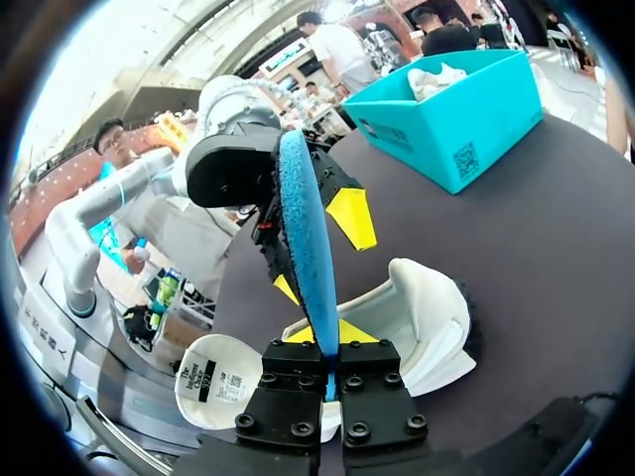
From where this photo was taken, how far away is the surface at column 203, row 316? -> 1714 mm
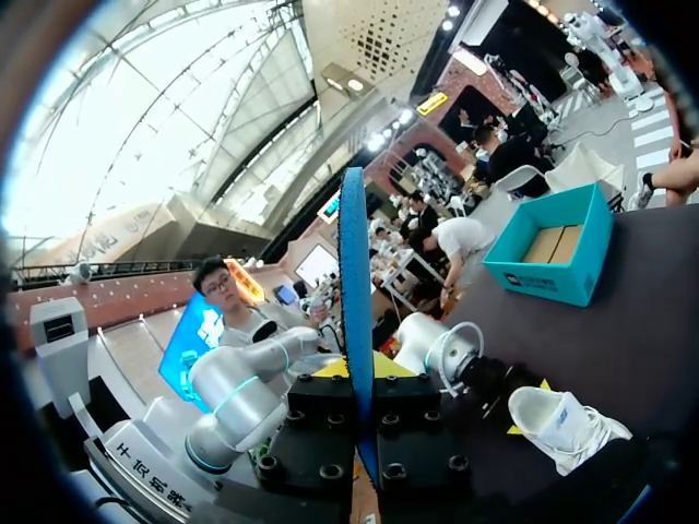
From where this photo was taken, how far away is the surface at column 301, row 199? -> 7626 mm
